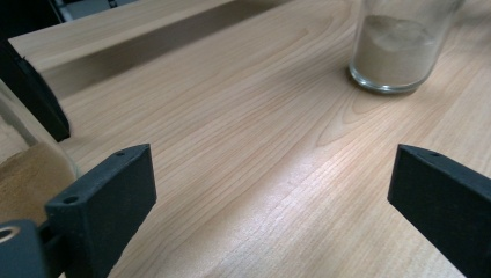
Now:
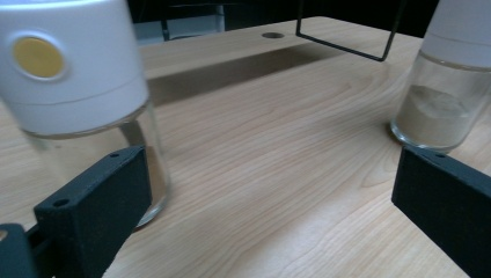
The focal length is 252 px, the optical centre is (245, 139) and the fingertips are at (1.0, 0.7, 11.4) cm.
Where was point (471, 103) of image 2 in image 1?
[436, 27]
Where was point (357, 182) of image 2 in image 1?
[311, 141]
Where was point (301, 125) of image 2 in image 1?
[249, 85]
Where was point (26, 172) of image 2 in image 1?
out of view
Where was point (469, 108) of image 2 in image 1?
[434, 33]
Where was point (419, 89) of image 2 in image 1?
[376, 20]
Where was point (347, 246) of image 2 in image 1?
[297, 221]
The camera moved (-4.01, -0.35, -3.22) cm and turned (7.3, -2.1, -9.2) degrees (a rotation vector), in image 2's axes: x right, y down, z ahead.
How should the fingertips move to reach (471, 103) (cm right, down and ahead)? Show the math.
In image 1: (436, 27)
Lens distortion: small, but there's too little parallax to triangulate reliably
Depth ~ 18.3 cm
Right of the camera ~ 16.6 cm
Down from the camera ~ -2.6 cm
Offset = (right, down, depth) - fingertips = (16.6, -2.6, 18.3) - (1.0, 0.7, 11.4) = (15.6, -3.3, 6.9) cm
Would closing now pinch that exact spot? no
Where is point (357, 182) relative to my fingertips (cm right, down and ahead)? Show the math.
In image 1: (311, 141)
Lens distortion: small
With the camera's turn undone = (311, 141) rotated by (-7.3, 2.1, 9.2) degrees = (318, 185)
Parallax in x = 318 - 357 = -39 px
Pixels from centre = 318 - 245 = 73 px
Depth = (focal length * move right - pixels from centre * move ahead) / parallax = (252 * (-4.01) - 73 * (-3.22)) / (-39) = (-1010.52 - (-235.06)) / (-39) = -775.46 / (-39) = 19.9 cm
Right of the camera = (x - centre x) * depth / focal length = (357 - 245) * 19.9 / 252 = 8.8 cm
Down from the camera = (y - centre y) * depth / focal length = (182 - 139) * 19.9 / 252 = 3.4 cm
Offset = (right, down, depth) - fingertips = (8.8, 3.4, 19.9) - (1.0, 0.7, 11.4) = (7.8, 2.7, 8.5) cm
Would closing now pinch that exact spot? no
